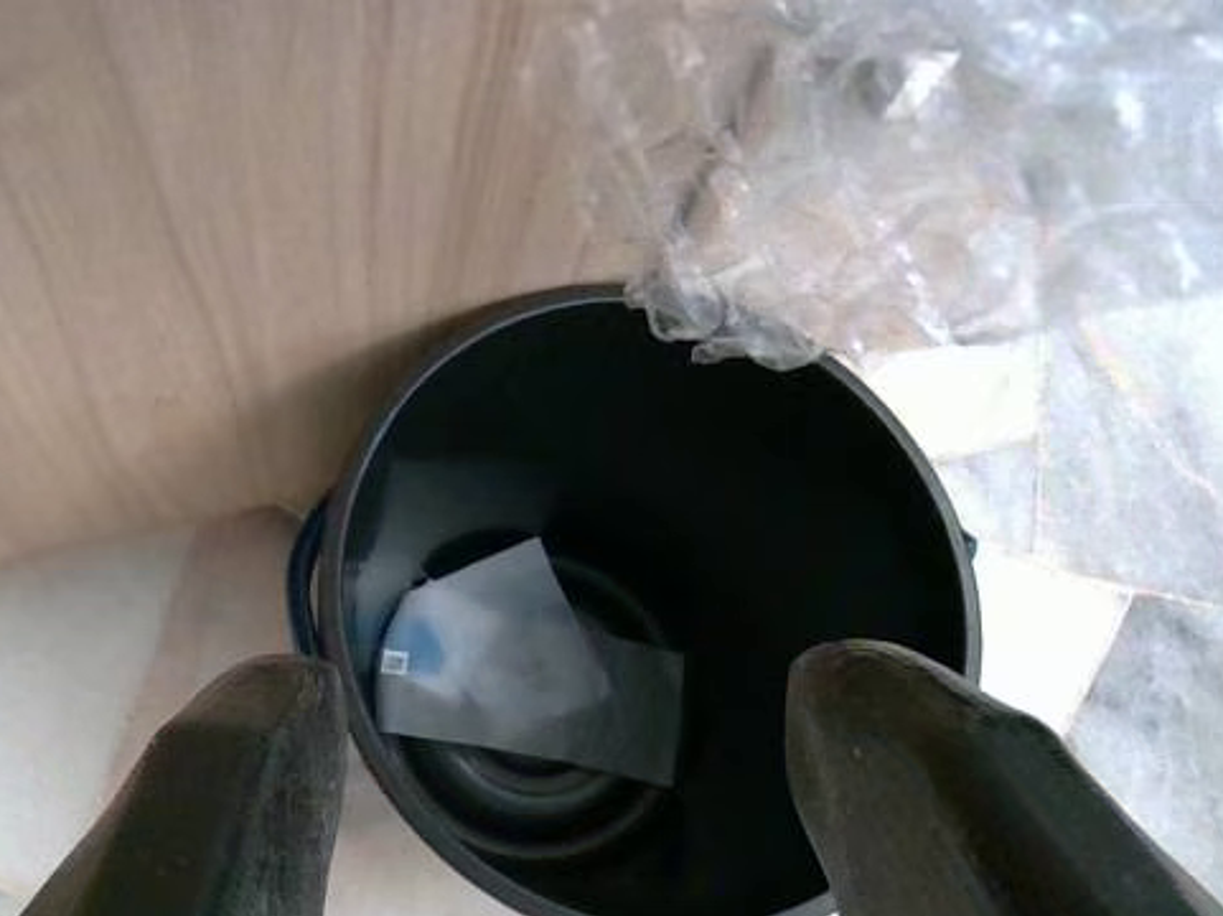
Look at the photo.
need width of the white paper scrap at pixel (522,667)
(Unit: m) In reality, the white paper scrap at pixel (522,667) is 0.129 metres wide.
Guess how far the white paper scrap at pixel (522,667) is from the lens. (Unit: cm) The white paper scrap at pixel (522,667) appears at a camera distance of 68.9 centimetres.
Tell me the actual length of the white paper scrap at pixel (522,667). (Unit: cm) The longest side of the white paper scrap at pixel (522,667) is approximately 20.1 centimetres.
